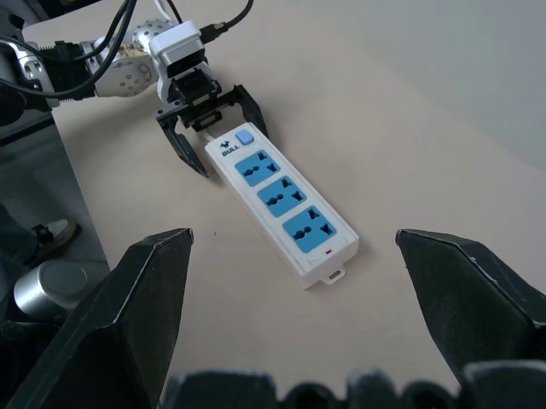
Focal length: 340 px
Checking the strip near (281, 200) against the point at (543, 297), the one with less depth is the point at (543, 297).
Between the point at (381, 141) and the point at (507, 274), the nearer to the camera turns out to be the point at (507, 274).
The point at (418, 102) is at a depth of 386 millimetres.
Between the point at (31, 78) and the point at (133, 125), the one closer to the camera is the point at (31, 78).
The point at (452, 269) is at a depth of 76 millimetres.
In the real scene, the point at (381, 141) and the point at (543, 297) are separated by 318 millimetres, point to point.
